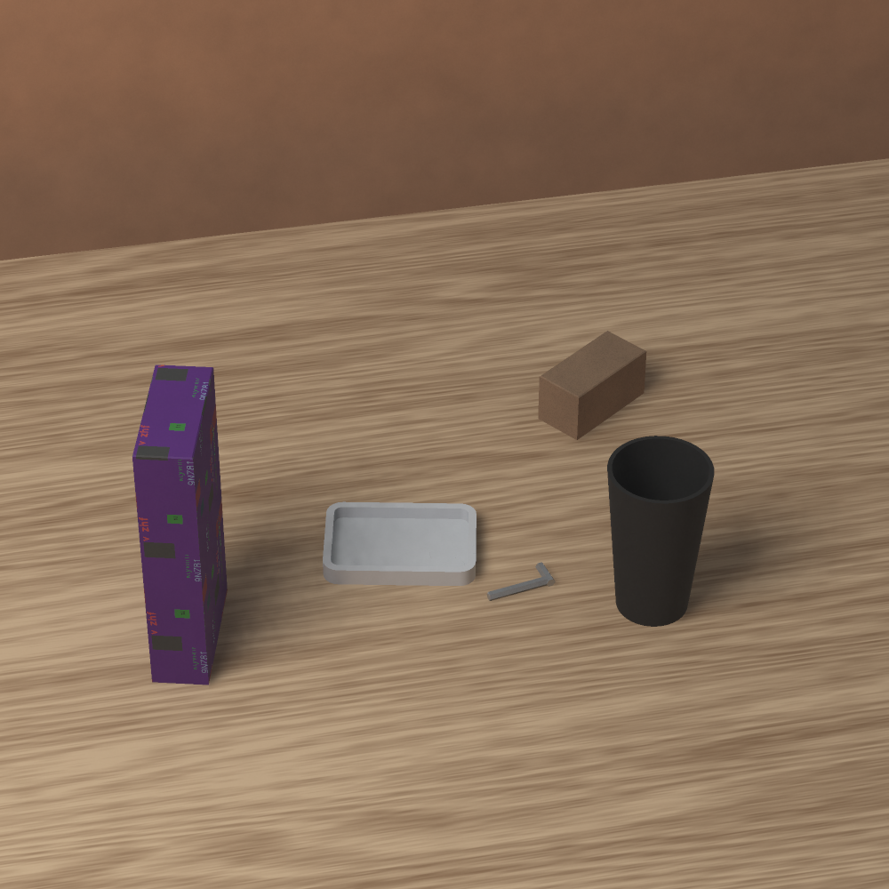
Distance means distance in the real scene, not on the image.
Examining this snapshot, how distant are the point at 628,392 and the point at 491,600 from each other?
9.21 inches

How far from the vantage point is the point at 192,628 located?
1.718 metres

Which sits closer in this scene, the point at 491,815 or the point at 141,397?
the point at 491,815

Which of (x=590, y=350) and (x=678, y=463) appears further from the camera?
(x=590, y=350)

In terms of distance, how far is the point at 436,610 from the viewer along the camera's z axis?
1805mm

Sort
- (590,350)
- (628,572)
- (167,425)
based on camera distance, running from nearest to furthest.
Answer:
(167,425) < (628,572) < (590,350)

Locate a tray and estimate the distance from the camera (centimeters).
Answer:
(400, 544), 185.2 centimeters

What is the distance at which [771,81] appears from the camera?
2296 millimetres

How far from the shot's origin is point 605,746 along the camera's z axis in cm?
170.7

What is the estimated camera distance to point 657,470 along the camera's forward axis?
1.778 meters

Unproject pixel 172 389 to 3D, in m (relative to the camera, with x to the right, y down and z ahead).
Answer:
(-0.167, -0.034, 1.684)

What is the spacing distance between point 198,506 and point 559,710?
26.6 centimetres

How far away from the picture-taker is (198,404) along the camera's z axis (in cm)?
167.2

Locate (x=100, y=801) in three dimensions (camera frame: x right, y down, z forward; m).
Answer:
(-0.210, 0.217, 1.669)

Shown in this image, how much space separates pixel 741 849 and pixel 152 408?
0.444 metres

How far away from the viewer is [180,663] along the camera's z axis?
1.738 meters

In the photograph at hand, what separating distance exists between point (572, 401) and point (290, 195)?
44.0 cm

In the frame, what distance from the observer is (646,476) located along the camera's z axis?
1780 mm
